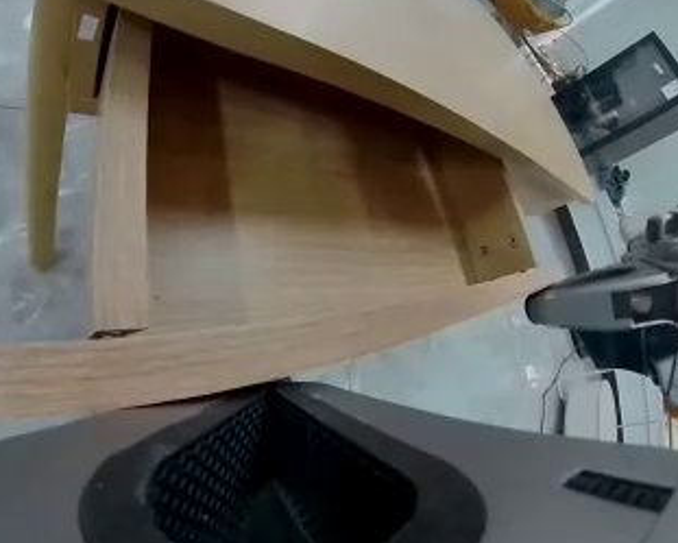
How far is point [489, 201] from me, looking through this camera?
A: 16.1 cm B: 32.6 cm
B
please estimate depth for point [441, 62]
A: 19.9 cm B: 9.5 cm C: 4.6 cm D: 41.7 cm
A
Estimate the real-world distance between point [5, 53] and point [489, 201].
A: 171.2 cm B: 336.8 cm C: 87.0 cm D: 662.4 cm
C
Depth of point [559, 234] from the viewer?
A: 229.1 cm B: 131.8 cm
A
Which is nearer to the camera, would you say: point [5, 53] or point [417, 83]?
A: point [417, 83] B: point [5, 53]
A
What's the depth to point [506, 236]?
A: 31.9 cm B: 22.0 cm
A
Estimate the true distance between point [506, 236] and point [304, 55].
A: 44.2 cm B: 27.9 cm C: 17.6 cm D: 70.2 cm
B
